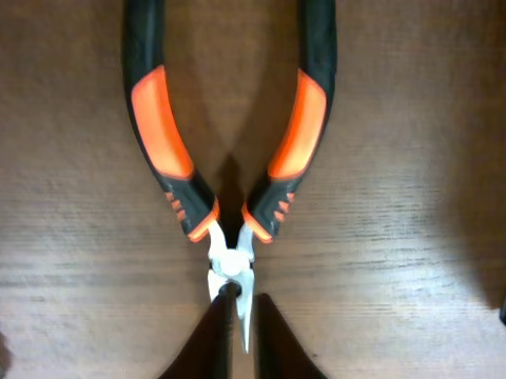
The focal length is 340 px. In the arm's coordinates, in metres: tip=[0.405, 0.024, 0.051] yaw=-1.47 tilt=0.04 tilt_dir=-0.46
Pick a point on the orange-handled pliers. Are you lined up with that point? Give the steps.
Orange-handled pliers: at (192, 198)
Spot straight below the gripper: (241, 224)
Error right in the image ≈ -0.017 m
Error up in the image ≈ 0.017 m
Image right, in the arm's axes = (cos(yaw), sin(yaw)) = (cos(-1.47), sin(-1.47)) = (0.101, -0.995)
Image up, in the arm's axes = (-sin(yaw), cos(yaw)) = (0.995, 0.101)
Move = error right × image right + error up × image up = -0.017 × (0.101, -0.995) + 0.017 × (0.995, 0.101) = (0.015, 0.019) m
Goal = tip + move = (0.405, 0.024) + (0.015, 0.019) = (0.420, 0.043) m
Distance to move = √(0.015² + 0.019²) = 0.024 m
Lined up (within 0.02 m)? 0.024 ≥ 0.02, so no
